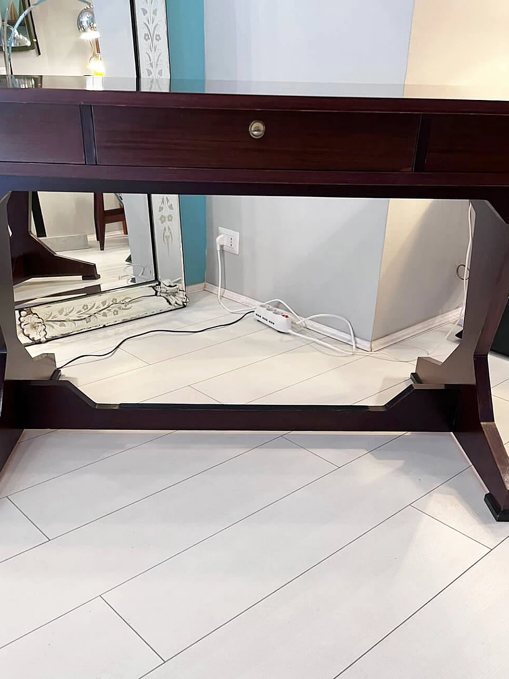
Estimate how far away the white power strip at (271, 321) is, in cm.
201.2
